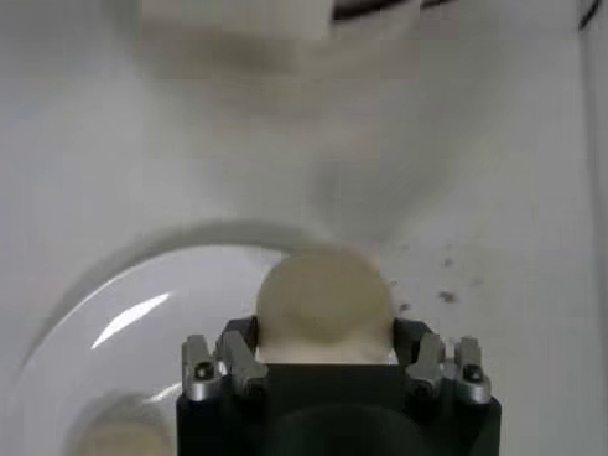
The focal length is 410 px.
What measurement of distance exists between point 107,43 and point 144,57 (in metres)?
0.037

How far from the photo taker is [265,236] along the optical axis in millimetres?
372

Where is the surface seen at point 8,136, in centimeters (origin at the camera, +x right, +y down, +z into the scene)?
(-26.3, -8.1, 35.9)

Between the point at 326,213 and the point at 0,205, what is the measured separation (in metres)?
0.285

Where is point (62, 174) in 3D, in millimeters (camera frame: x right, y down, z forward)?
(-215, -48, 359)

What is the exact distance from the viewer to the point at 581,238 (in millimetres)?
403

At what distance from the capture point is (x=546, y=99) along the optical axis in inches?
16.83

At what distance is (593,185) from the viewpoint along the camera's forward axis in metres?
0.414

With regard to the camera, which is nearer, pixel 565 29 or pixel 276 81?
pixel 276 81

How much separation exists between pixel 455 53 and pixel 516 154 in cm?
12.3

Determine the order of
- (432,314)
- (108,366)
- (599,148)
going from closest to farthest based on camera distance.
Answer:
(108,366) < (432,314) < (599,148)

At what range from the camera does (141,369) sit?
333 mm

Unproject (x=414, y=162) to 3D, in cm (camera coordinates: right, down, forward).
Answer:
(10.9, -6.4, 40.0)

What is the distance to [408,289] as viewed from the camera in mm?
380

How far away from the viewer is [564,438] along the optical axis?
373 millimetres

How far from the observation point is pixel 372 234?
384 millimetres

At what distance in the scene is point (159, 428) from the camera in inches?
13.02

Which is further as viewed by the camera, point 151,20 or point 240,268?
point 151,20

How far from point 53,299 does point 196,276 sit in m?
0.122

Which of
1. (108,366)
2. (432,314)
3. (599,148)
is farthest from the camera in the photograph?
(599,148)

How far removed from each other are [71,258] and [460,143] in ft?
1.249

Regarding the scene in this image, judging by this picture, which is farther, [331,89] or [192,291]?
[331,89]

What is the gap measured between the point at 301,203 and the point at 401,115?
137mm
